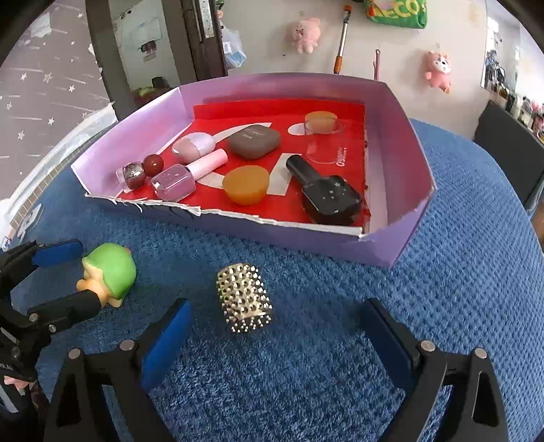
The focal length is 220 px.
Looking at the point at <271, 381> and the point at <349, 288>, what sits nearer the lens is the point at <271, 381>.
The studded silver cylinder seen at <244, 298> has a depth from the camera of 100 mm.
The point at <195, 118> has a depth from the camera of 313 mm.
